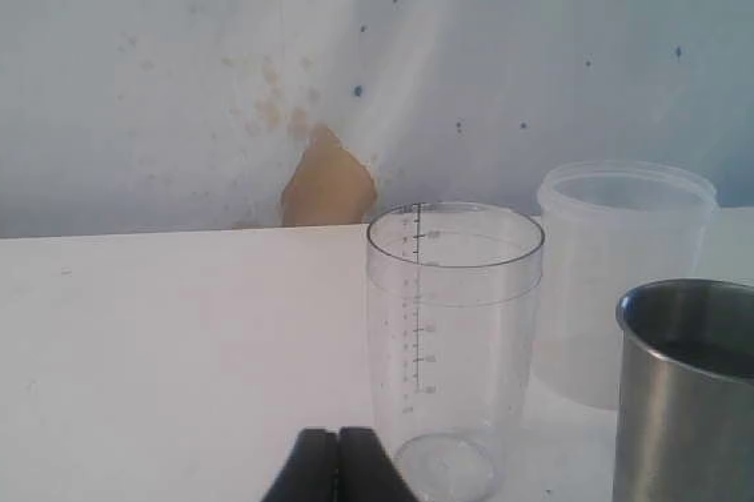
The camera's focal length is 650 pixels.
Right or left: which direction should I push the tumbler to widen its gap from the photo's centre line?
right

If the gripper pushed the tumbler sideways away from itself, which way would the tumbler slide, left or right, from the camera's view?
right

